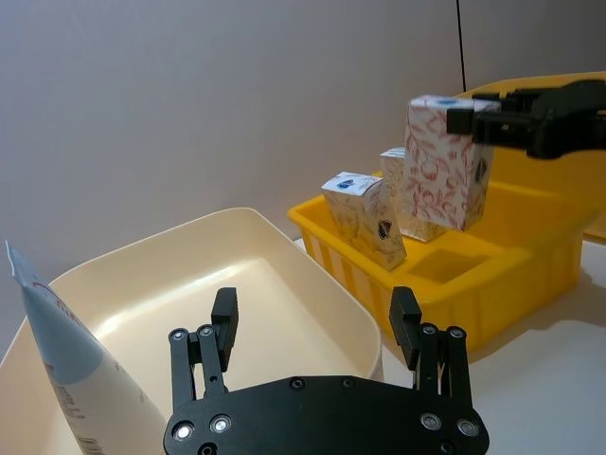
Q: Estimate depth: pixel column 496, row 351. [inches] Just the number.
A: 10.8
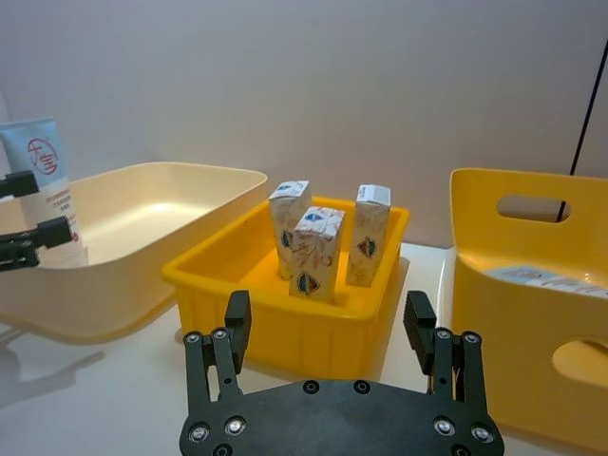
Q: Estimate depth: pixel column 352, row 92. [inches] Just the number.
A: 19.4
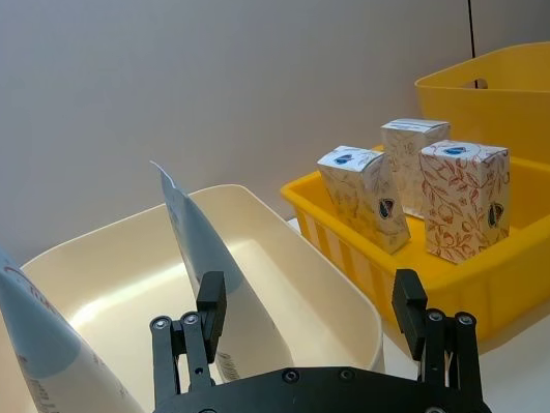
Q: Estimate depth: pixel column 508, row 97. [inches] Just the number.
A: 15.0
